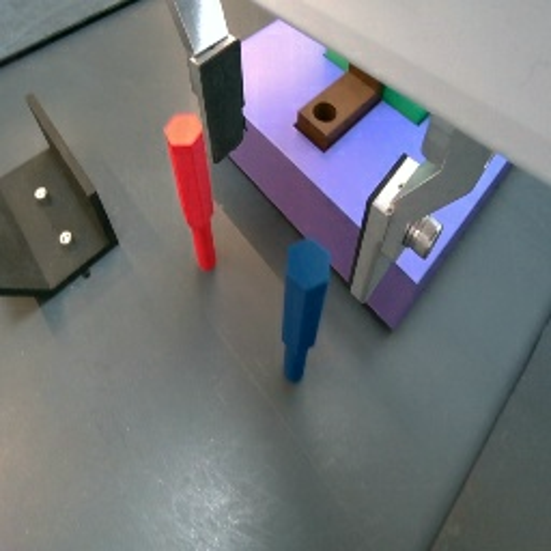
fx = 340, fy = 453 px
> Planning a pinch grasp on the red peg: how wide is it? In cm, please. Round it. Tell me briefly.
Somewhere near 2 centimeters.
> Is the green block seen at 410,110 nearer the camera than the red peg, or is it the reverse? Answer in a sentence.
Pretty sure it's the red peg.
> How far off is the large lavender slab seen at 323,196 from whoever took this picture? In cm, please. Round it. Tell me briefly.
24 centimeters, roughly.
